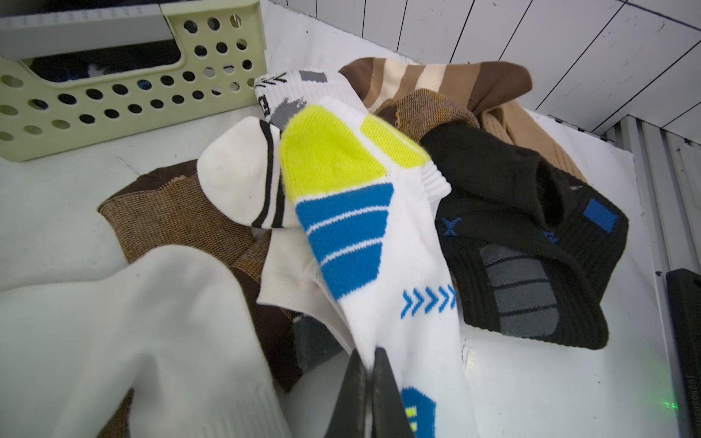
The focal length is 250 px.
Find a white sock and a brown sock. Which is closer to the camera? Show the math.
White sock: at (351, 163), depth ~ 11.1 cm
Brown sock: at (424, 110), depth ~ 16.7 cm
Depths: 11.1 < 16.7
Closer to the camera: white sock
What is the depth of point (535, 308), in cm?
14.3
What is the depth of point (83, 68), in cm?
18.6
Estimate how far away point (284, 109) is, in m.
0.17
